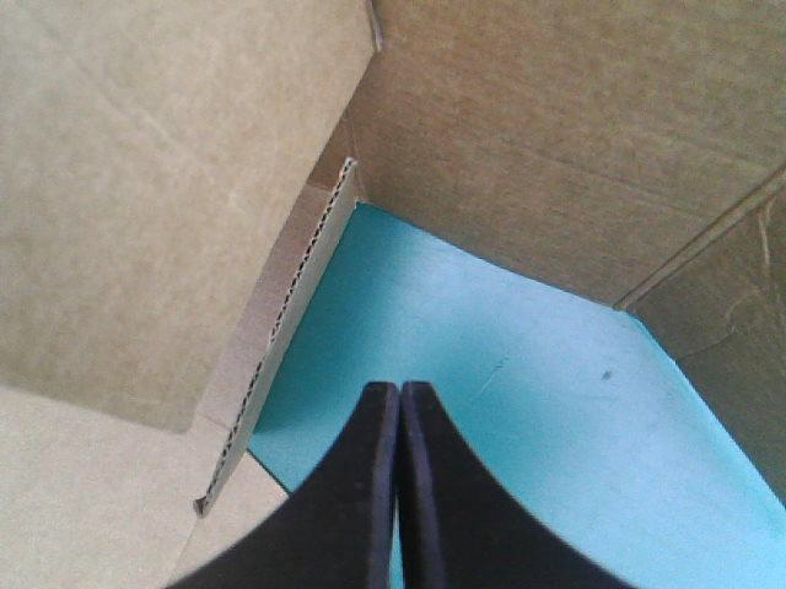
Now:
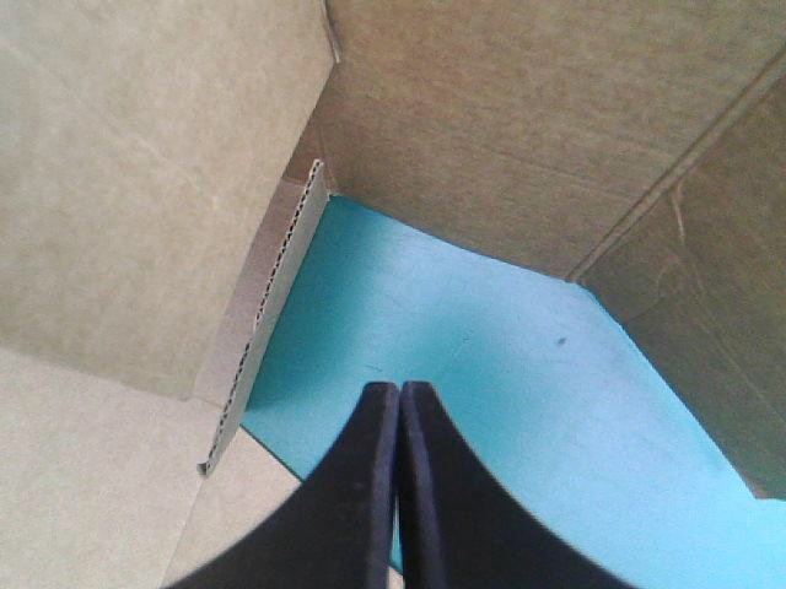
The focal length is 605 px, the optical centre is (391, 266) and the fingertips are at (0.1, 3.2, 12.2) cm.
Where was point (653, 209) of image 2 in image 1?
[732, 231]
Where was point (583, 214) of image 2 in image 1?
[646, 233]
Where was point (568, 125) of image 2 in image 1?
[643, 129]
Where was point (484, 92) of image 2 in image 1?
[547, 88]
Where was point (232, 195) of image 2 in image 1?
[252, 192]
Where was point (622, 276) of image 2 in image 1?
[683, 307]
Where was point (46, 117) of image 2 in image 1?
[25, 75]
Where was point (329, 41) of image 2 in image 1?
[371, 25]
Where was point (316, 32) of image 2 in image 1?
[357, 13]
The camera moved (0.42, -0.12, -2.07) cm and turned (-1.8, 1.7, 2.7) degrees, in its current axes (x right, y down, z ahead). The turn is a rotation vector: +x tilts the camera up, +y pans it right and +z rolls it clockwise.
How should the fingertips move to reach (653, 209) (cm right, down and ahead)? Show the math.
In image 1: (732, 231)
Lens distortion: small
With the camera's turn undone = (732, 231) rotated by (1.8, -1.7, -2.7) degrees = (707, 197)
Parallax in x = 707 − 653 = 54 px
Pixels from centre = 707 − 391 = 316 px
Depth = (focal length × move right − pixels from centre × move ahead) ÷ parallax = (605 × 0.42 − 316 × (-2.07)) ÷ 54 = (254.1 − (-654.12)) ÷ 54 = 908.22 ÷ 54 = 16.8 cm
Right of the camera = (x − centre x) × depth ÷ focal length = (653 − 391) × 16.8 ÷ 605 = 7.3 cm
Down from the camera = (y − centre y) × depth ÷ focal length = (209 − 266) × 16.8 ÷ 605 = -1.6 cm
Offset = (right, down, depth) − fingertips = (7.3, -1.6, 16.8) − (0.1, 3.2, 12.2) = (7.2, -4.8, 4.6) cm
Would the fingertips close on that exact spot? no
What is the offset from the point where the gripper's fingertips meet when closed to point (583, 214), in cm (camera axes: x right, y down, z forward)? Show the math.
In image 1: (646, 233)
Lens distortion: small
With the camera's turn undone = (646, 233) rotated by (1.8, -1.7, -2.7) degrees = (623, 203)
Parallax in x = 623 − 583 = 40 px
Pixels from centre = 623 − 391 = 232 px
Depth = (focal length × move right − pixels from centre × move ahead) ÷ parallax = (605 × 0.42 − 232 × (-2.07)) ÷ 40 = (254.1 − (-480.24)) ÷ 40 = 734.34 ÷ 40 = 18.4 cm
Right of the camera = (x − centre x) × depth ÷ focal length = (583 − 391) × 18.4 ÷ 605 = 5.8 cm
Down from the camera = (y − centre y) × depth ÷ focal length = (214 − 266) × 18.4 ÷ 605 = -1.6 cm
Offset = (right, down, depth) − fingertips = (5.8, -1.6, 18.4) − (0.1, 3.2, 12.2) = (5.7, -4.8, 6.2) cm
Would the fingertips close on that exact spot? no
